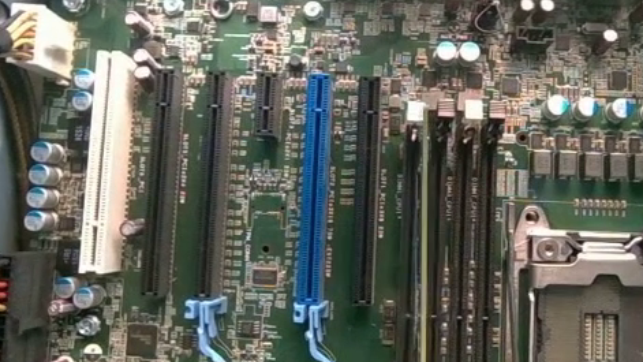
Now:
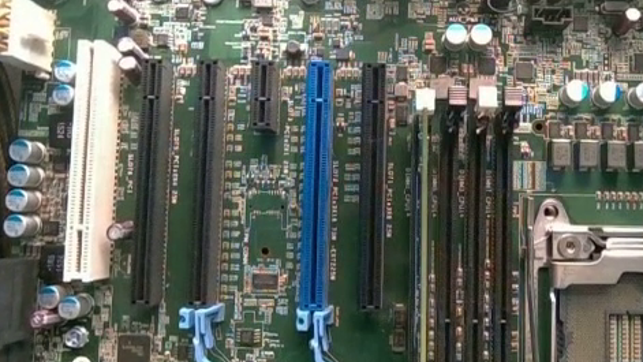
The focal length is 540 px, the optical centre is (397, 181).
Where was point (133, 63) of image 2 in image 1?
[147, 72]
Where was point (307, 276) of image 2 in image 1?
[304, 273]
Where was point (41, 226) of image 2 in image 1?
[58, 221]
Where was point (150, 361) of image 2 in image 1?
[157, 349]
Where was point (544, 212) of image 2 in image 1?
[525, 217]
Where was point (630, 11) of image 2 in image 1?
[607, 32]
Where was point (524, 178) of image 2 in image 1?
[508, 185]
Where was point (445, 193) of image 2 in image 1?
[434, 198]
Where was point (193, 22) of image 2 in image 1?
[203, 35]
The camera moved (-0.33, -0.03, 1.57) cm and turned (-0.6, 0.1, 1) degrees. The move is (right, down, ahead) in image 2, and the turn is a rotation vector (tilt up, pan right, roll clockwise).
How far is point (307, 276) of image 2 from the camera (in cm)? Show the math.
Same point in image 1: (304, 273)
Lens distortion: small
Without the rotation = (304, 273) rotated by (0.6, -0.1, -1) degrees = (305, 269)
Disparity in y = 269 - 276 = -7 px, too small to triangulate
Estimated depth ≈ 19.3 cm
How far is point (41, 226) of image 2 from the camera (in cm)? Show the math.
Same point in image 1: (58, 221)
Lens distortion: small
Without the rotation = (58, 221) rotated by (0.6, -0.1, -1) degrees = (58, 221)
Disparity in x = 58 - 41 = 17 px
Pixels from centre = 58 - 397 = -339 px
Depth = (focal length · move right - pixels from centre · move ahead) / disparity = (540 · (-0.33) - (-339) · 1.57) / 17 = (-178.2 - (-532.23)) / 17 = 354.03 / 17 = 20.8 cm
